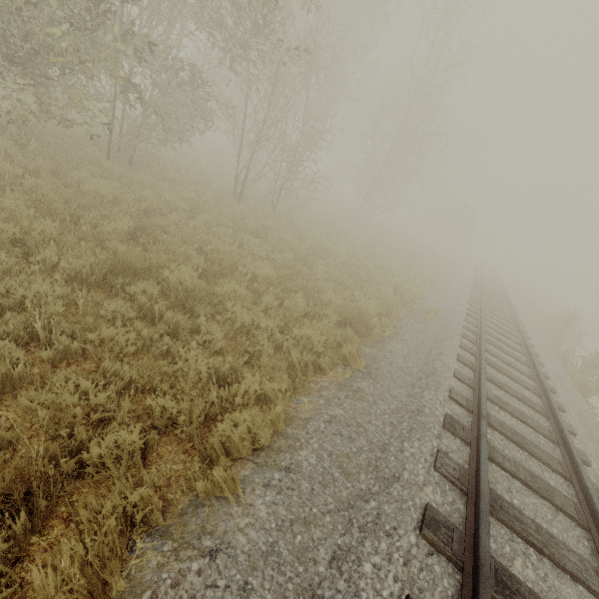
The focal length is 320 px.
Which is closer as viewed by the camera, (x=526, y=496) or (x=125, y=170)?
(x=526, y=496)

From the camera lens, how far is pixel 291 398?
14.9ft

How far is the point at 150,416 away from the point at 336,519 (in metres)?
2.26

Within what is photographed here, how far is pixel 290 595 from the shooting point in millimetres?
2245

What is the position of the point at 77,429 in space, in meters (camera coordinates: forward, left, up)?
(2.79, 1.98, -1.16)

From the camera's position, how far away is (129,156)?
11.1 meters

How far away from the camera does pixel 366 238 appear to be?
1779cm

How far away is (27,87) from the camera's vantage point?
23.6 feet

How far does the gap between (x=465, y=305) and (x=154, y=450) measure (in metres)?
12.6

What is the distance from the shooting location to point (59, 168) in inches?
301

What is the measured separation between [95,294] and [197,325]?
167cm

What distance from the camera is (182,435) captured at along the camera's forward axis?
10.8 ft

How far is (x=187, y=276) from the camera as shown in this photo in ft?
17.4

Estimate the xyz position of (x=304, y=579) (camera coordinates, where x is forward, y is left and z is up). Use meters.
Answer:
(2.37, -0.04, -2.10)

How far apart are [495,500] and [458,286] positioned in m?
15.3

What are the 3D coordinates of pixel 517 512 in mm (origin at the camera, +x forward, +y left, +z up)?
(3693, -2507, -2455)

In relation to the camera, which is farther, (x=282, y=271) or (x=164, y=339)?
(x=282, y=271)

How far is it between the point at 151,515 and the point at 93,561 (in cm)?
60

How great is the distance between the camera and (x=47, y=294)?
4.13 metres

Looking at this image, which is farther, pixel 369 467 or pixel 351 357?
pixel 351 357

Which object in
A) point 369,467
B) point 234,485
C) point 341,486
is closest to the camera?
point 234,485

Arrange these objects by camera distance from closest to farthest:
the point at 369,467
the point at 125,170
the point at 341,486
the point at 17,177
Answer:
the point at 341,486, the point at 369,467, the point at 17,177, the point at 125,170
